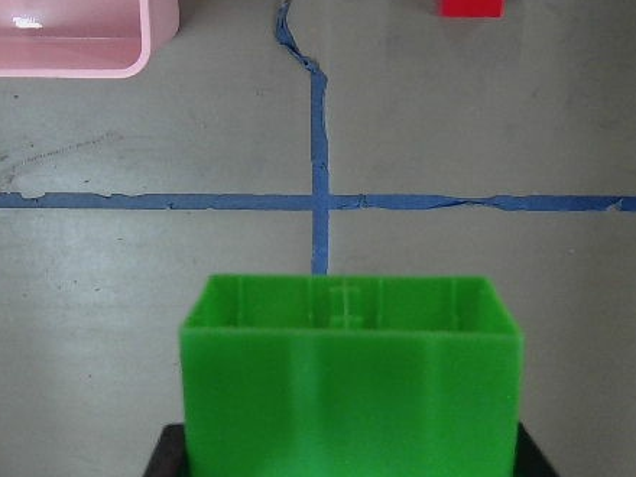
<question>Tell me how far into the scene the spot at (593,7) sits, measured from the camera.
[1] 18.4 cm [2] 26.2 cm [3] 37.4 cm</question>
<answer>[3]</answer>
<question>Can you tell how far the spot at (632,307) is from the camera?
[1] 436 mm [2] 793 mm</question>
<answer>[1]</answer>
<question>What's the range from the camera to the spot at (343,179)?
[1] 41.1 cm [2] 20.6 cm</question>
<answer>[1]</answer>
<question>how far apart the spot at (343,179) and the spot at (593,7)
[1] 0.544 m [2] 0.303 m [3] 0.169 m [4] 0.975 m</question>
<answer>[3]</answer>
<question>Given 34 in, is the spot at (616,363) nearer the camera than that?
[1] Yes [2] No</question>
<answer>[1]</answer>
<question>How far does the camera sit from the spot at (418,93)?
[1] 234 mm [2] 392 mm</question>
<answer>[2]</answer>
